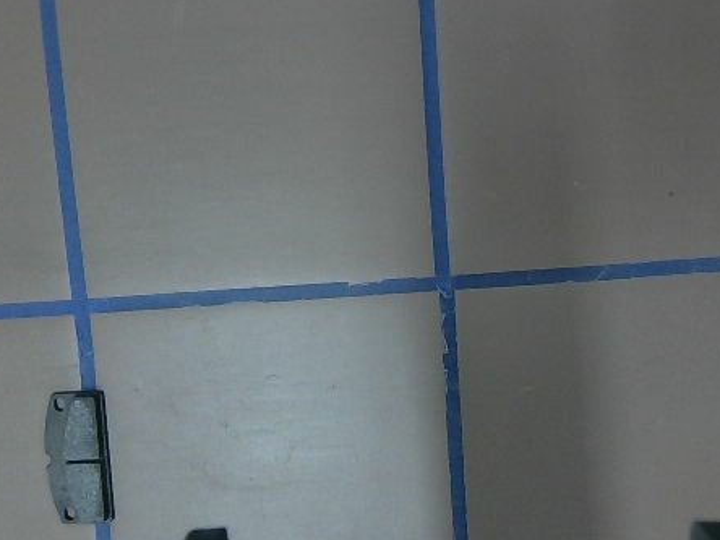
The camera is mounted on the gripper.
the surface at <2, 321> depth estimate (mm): 506
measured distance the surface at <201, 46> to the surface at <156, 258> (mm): 140
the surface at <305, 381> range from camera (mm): 501
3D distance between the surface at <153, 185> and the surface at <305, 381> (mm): 162
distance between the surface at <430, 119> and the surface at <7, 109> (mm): 272
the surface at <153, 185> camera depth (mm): 494
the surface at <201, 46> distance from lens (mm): 485
